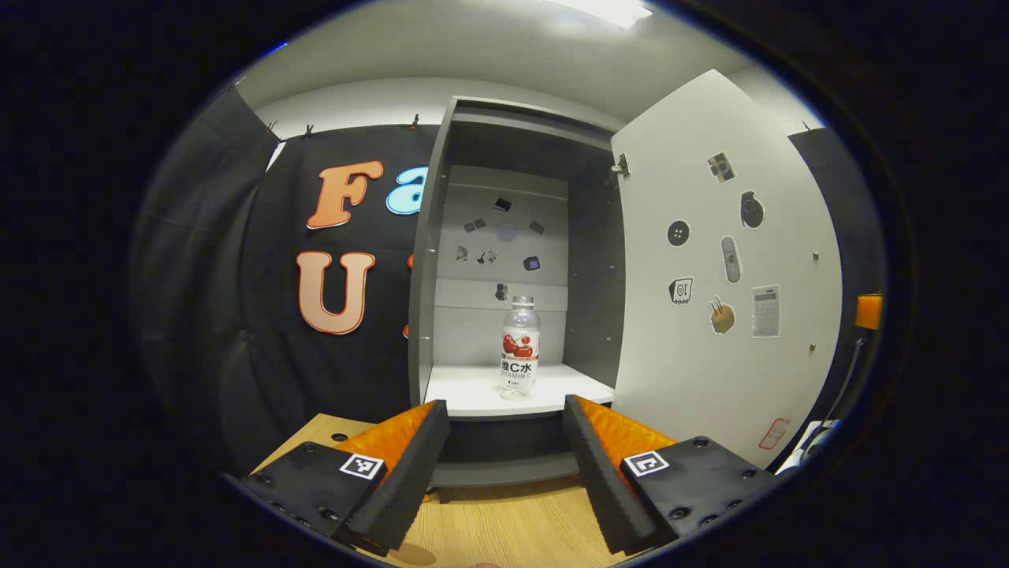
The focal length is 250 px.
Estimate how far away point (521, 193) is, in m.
0.68
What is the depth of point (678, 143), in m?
0.26
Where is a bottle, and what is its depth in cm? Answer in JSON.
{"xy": [520, 338], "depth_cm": 40.3}
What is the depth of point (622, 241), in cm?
44.3
